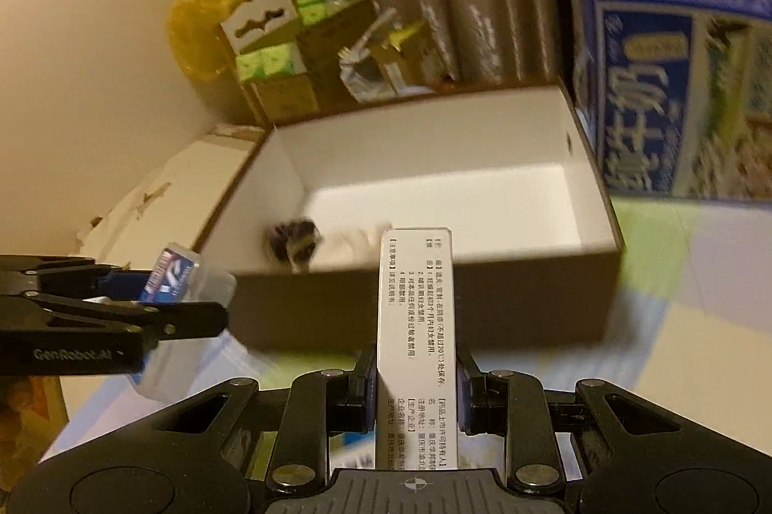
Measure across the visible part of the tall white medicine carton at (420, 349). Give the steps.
Physical span ≈ 2.3 cm
Opposite edges: (376, 349), (455, 349)
Span in the image = 455 - 376 = 79 px
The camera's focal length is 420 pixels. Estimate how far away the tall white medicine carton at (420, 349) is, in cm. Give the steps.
Distance = focal length × physical span / span in the image = 420 × 2.3 / 79 = 12.2 cm
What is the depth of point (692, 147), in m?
0.335
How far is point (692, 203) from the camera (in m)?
0.382
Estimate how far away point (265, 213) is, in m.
0.443
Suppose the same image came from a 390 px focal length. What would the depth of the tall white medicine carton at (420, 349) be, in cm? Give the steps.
Distance = focal length × physical span / span in the image = 390 × 2.3 / 79 = 11.4 cm
